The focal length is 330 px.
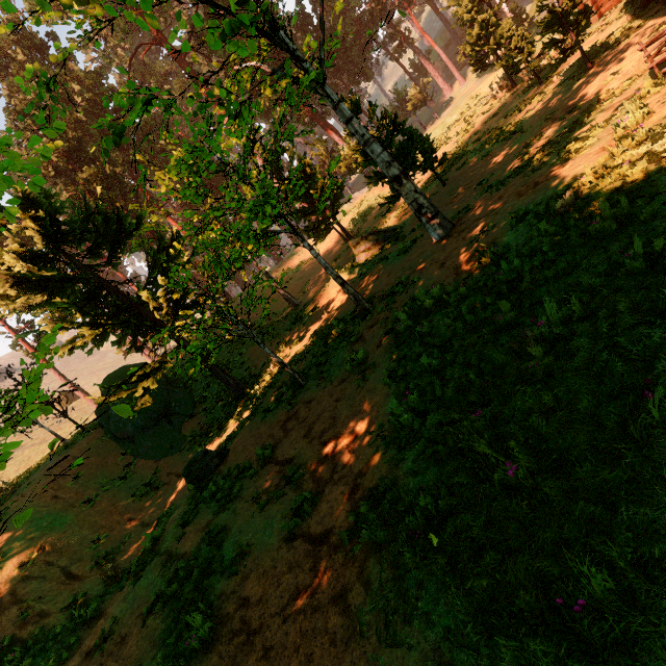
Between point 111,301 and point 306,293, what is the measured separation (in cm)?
1349

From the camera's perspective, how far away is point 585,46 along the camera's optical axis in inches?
642

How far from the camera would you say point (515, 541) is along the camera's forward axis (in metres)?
2.99

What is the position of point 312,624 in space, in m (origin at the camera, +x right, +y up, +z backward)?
(-0.25, -3.55, -4.05)

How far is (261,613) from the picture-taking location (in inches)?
190

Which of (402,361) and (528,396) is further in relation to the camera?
(402,361)

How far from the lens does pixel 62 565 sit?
1095cm

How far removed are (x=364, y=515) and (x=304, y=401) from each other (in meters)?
5.46

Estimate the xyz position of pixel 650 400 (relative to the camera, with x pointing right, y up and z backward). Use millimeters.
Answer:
(2722, -575, -2852)

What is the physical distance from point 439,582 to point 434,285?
7.07 metres

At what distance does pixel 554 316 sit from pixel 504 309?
1272mm

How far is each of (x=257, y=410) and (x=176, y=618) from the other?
6995 millimetres

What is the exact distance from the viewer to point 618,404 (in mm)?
3260

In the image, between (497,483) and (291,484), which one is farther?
(291,484)

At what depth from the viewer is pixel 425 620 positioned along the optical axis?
3084 mm

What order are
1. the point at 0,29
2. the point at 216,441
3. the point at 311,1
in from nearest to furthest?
the point at 0,29 < the point at 216,441 < the point at 311,1

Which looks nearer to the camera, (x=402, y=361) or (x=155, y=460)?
(x=402, y=361)

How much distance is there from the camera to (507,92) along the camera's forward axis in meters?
23.0

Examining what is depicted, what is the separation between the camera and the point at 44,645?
8625 millimetres

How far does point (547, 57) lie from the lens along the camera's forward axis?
69.6ft

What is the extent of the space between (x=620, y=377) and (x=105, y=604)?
13.5m

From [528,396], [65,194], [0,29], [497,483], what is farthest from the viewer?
[65,194]

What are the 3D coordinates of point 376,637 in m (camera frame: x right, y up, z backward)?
(0.43, -3.00, -3.28)
